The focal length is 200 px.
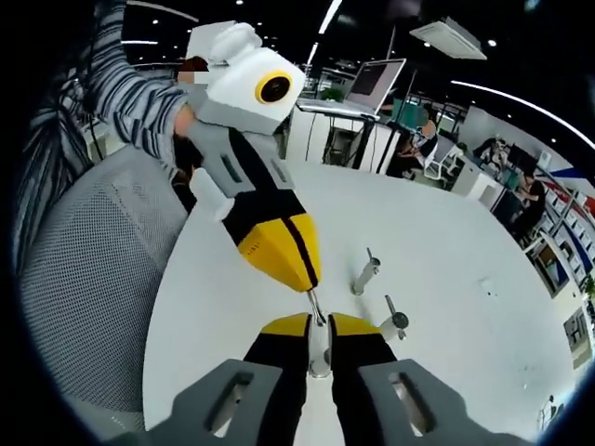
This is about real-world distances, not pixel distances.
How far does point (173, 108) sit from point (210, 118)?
0.181ft

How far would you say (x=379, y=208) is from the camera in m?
0.429

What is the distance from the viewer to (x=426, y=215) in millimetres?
459

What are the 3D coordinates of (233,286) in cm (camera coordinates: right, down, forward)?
(-9.3, 7.3, 22.0)

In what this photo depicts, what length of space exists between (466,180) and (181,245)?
3.729 metres

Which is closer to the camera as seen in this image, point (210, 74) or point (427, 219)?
point (210, 74)

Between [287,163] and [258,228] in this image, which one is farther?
[287,163]

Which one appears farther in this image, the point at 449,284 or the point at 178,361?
the point at 449,284

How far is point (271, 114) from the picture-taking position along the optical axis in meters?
0.132

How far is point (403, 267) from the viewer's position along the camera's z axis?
29.8 cm

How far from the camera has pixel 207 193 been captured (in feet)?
0.315

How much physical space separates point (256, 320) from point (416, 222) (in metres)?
0.399

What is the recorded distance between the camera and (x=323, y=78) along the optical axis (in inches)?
139.93

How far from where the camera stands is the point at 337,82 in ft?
11.801

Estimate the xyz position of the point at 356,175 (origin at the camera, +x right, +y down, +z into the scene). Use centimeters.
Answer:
(13.7, -15.4, 55.3)

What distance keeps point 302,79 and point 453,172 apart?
13.005 ft

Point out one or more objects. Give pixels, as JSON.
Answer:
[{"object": "small cotter pin", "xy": [314, 304]}]

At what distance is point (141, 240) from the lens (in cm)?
19.9
